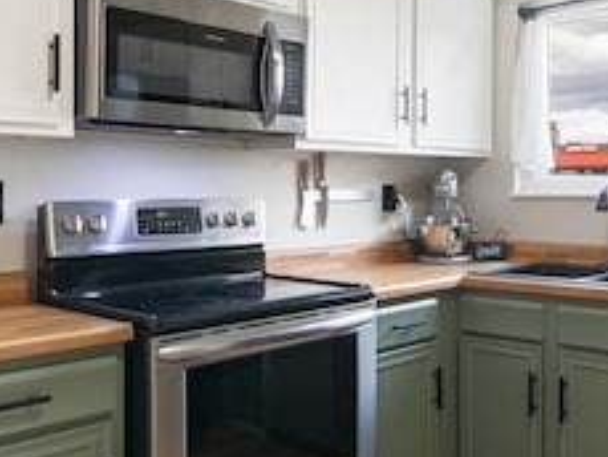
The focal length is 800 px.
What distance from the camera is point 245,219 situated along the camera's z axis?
288 cm

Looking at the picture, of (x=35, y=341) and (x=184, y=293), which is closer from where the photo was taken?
(x=35, y=341)

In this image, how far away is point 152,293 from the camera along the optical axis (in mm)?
2503

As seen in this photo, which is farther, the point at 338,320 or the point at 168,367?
the point at 338,320

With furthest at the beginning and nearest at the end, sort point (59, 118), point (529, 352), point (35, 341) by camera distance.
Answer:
point (529, 352), point (59, 118), point (35, 341)

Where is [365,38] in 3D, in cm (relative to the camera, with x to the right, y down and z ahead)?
(25, -74, 308)

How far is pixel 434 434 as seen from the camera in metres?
2.94

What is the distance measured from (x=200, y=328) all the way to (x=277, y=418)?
1.32 ft

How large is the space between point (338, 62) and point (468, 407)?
4.56 ft

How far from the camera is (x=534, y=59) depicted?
11.6 feet

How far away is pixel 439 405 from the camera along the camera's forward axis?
294cm

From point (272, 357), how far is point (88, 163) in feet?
2.86

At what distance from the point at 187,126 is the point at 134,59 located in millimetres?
241

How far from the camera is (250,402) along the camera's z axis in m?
2.28

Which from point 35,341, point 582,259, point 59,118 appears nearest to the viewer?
point 35,341

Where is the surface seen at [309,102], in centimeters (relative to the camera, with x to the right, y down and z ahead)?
(3, -46, 291)

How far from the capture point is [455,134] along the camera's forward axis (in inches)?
136

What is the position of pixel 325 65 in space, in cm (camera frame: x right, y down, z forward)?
(9, -61, 295)

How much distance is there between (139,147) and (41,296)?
576mm

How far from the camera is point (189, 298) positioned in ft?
7.89

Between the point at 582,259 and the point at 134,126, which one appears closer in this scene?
the point at 134,126

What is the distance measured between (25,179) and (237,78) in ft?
2.26

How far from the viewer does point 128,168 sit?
2736 millimetres
